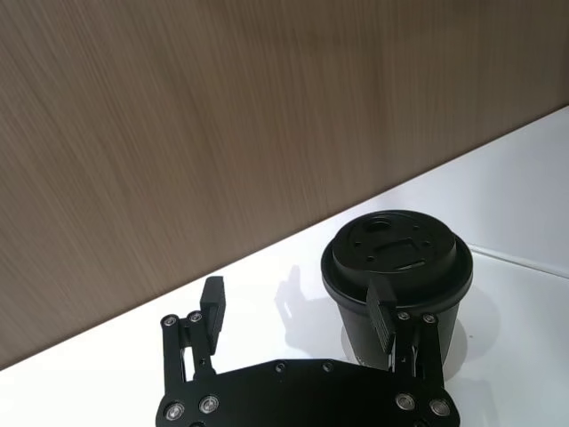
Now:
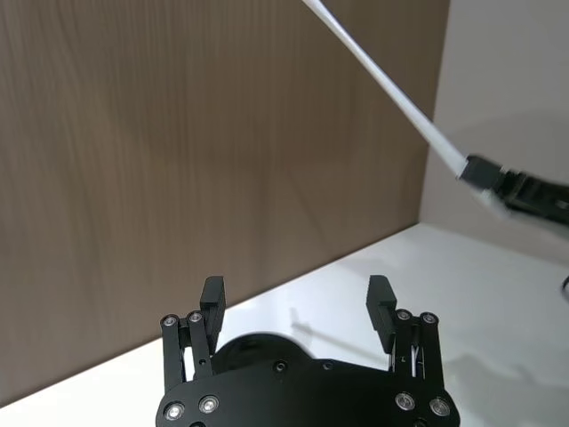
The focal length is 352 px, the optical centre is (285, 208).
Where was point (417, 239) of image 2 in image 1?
[534, 147]
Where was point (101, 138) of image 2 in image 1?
[165, 53]
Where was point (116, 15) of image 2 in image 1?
out of view
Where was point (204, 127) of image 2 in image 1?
[269, 31]
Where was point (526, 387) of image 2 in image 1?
out of view
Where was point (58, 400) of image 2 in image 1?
[166, 311]
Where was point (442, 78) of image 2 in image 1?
out of view
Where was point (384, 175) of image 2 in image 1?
[489, 72]
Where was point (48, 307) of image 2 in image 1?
[144, 228]
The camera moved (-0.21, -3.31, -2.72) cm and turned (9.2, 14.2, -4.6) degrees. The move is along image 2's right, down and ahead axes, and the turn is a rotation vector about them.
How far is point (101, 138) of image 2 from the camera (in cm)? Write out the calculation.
Same point in image 1: (165, 53)
Lens distortion: small
Corrected for the turn = (165, 53) rotated by (-9.2, -14.2, 4.6) degrees = (80, 90)
Parallax in y = 90 - 138 = -48 px
Pixels from centre = 90 - 208 = -118 px
Depth = (focal length * move down - pixels from centre * move ahead) / parallax = (352 * (-3.31) - (-118) * (-2.72)) / (-48) = (-1165.12 - 320.96) / (-48) = -1486.08 / (-48) = 31.0 cm
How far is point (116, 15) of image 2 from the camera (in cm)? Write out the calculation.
Same point in image 1: out of view, so can't triangulate
Depth by eye: about 29.3 cm
